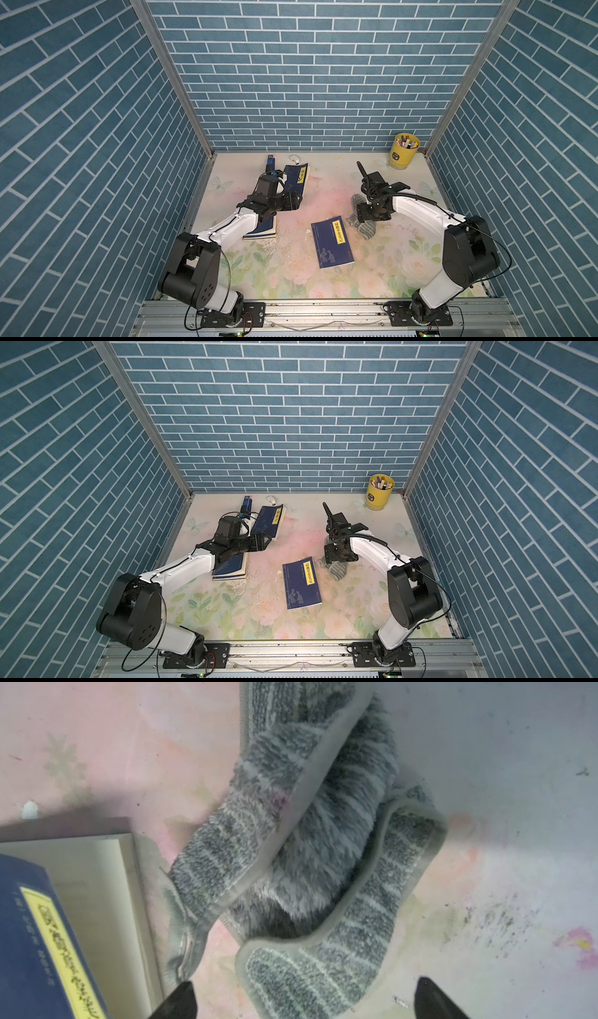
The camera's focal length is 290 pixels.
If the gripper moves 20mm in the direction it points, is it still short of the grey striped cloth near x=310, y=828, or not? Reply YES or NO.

YES

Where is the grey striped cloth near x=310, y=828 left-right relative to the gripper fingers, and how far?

5mm to the right

